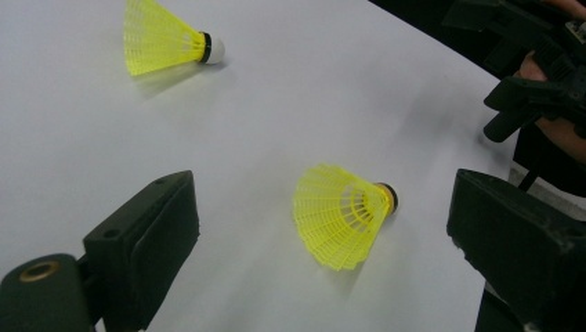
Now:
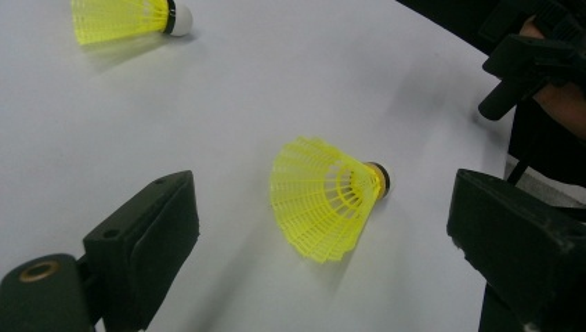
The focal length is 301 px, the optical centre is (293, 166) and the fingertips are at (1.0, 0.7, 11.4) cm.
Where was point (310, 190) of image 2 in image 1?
[327, 206]
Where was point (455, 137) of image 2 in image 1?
[460, 157]
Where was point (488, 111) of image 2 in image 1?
[493, 133]
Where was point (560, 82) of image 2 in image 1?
[552, 117]
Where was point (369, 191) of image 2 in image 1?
[379, 210]
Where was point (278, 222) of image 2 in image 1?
[300, 233]
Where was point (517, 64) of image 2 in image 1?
[513, 101]
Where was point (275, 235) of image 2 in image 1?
[296, 245]
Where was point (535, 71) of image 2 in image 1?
[530, 107]
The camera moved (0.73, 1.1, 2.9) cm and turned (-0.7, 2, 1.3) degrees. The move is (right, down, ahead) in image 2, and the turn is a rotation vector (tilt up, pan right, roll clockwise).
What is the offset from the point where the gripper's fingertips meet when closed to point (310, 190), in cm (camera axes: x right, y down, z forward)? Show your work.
In image 1: (327, 206)
Lens distortion: small, but the shift is too small to rely on once the turn is undone
Estimated depth ≈ 18.9 cm
Right of the camera = (x − centre x) × depth ÷ focal length = (310 − 293) × 18.9 ÷ 301 = 1.1 cm
Down from the camera = (y − centre y) × depth ÷ focal length = (190 − 166) × 18.9 ÷ 301 = 1.5 cm
Offset = (right, down, depth) − fingertips = (1.1, 1.5, 18.9) − (1.0, 0.7, 11.4) = (0.1, 0.8, 7.5) cm
Would the fingertips close on that exact spot? no
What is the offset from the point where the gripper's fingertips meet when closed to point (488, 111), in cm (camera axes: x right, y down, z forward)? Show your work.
In image 1: (493, 133)
Lens distortion: small
With the camera's turn undone = (493, 133) rotated by (0.7, -2, -1.3) degrees = (478, 126)
Disparity in y = 126 − 111 = 15 px
Pixels from centre = 126 − 166 = -40 px
Depth = (focal length × move down − pixels from centre × move ahead) ÷ disparity = (301 × 1.1 − (-40) × 2.9) ÷ 15 = (331.1 − (-116)) ÷ 15 = 447.1 ÷ 15 = 29.8 cm
Right of the camera ≈ 19.5 cm
Down from the camera ≈ -5.5 cm
Offset = (right, down, depth) − fingertips = (19.5, -5.5, 29.8) − (1.0, 0.7, 11.4) = (18.5, -6.2, 18.4) cm
Would the fingertips close on that exact spot? no
